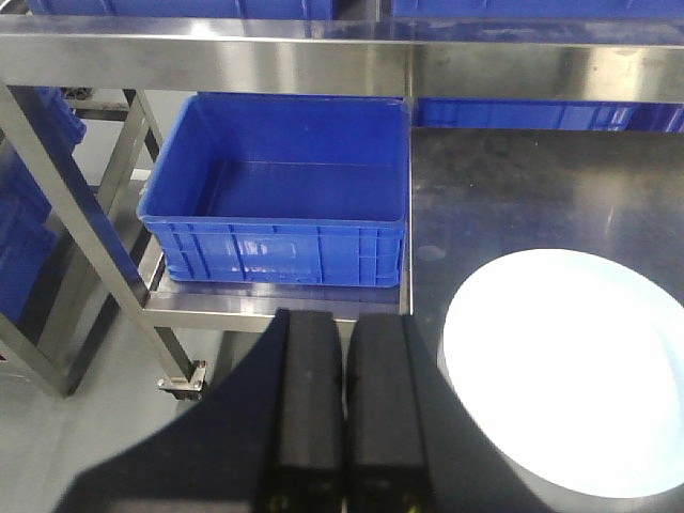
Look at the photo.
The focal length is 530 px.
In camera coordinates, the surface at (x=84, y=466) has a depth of 111.6 centimeters.
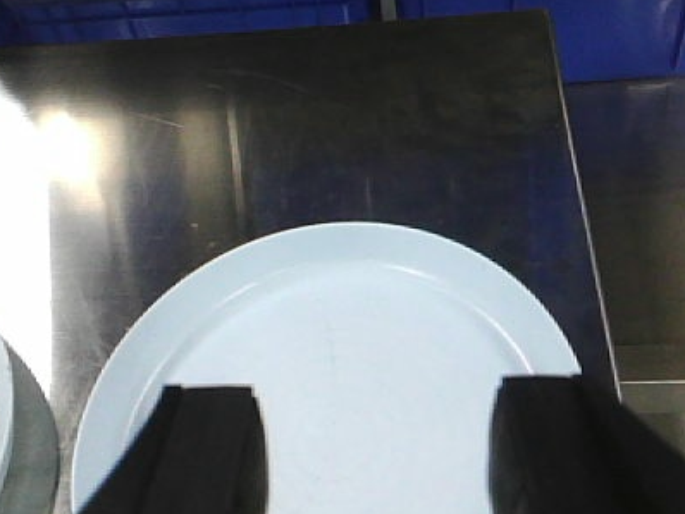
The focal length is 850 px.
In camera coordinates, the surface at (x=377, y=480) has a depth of 31.1 centimeters.
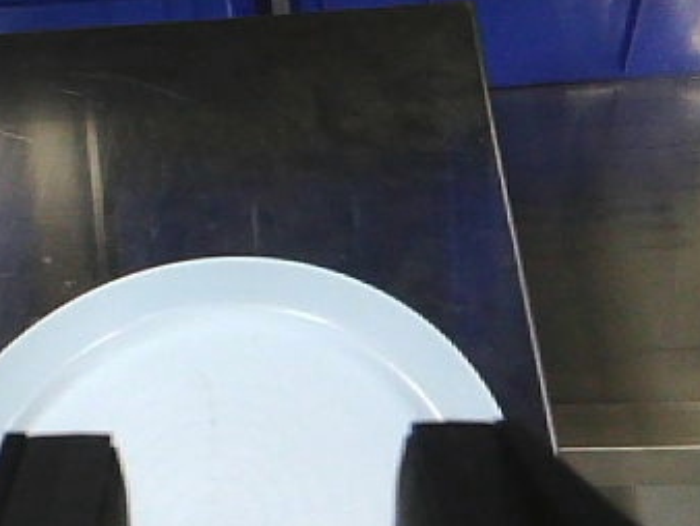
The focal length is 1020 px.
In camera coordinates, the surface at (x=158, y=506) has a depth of 32.2 centimeters.
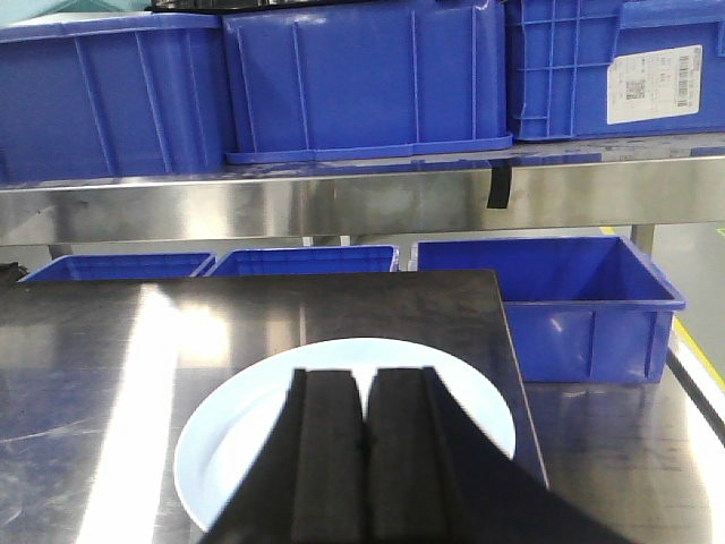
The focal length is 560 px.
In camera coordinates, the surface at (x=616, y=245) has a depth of 114.0 centimeters.
